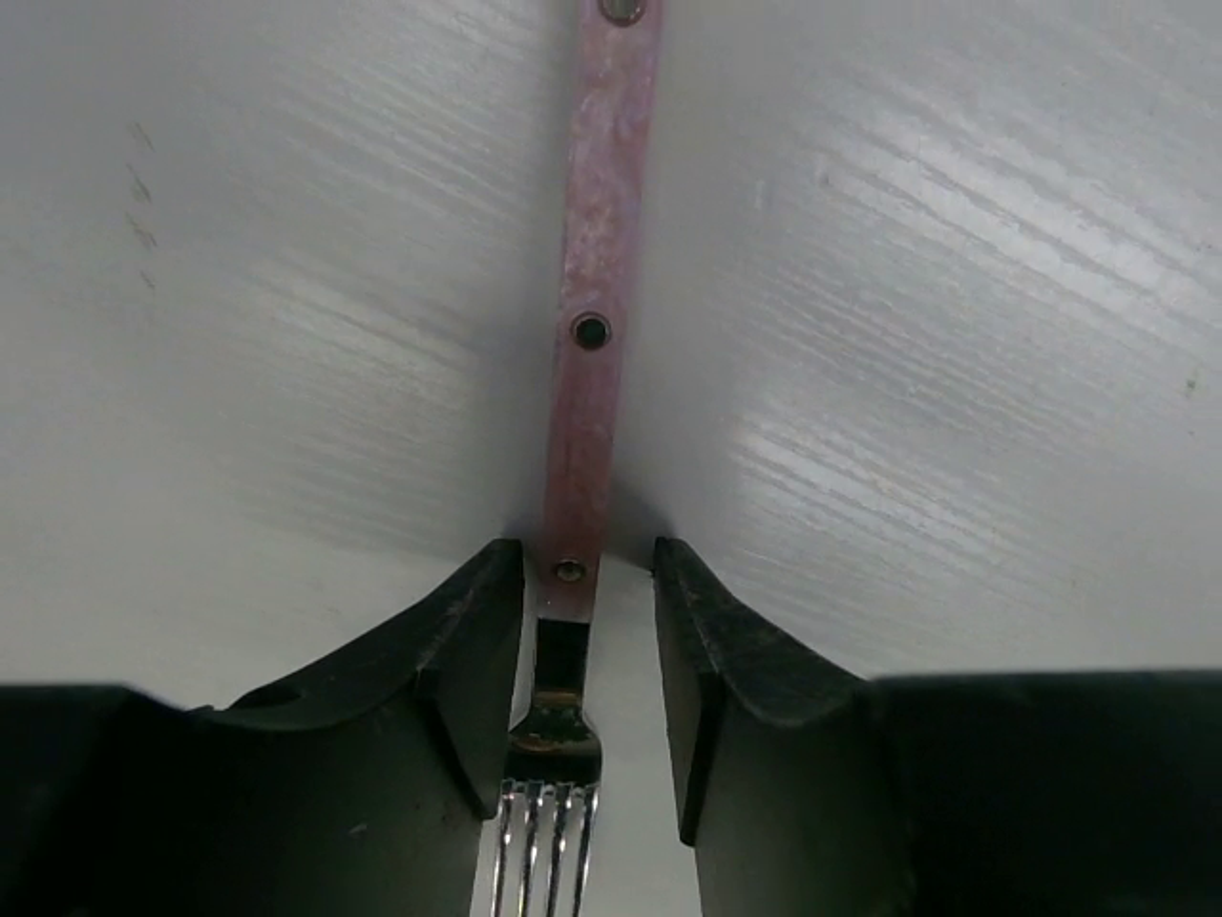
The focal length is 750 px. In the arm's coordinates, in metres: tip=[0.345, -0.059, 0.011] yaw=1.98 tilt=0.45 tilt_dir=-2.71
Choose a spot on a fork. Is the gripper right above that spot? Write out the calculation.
Fork: pixel (554, 763)
Going straight down, the gripper lands at: (587, 550)
Offset right in the image ≈ -0.007 m
Offset up in the image ≈ -0.052 m
Image right, in the arm's axes = (cos(yaw), sin(yaw)) = (cos(1.98), sin(1.98)) = (-0.398, 0.917)
Image up, in the arm's axes = (-sin(yaw), cos(yaw)) = (-0.917, -0.398)
Move = offset right × image right + offset up × image up = -0.007 × (-0.398, 0.917) + (-0.052) × (-0.917, -0.398) = (0.050, 0.014) m
Goal = tip + move = (0.345, -0.059) + (0.050, 0.014) = (0.395, -0.045) m
Distance to move = √(0.050² + 0.014²) = 0.052 m
Lined up (within 0.02 m)? 0.052 ≥ 0.02, so no
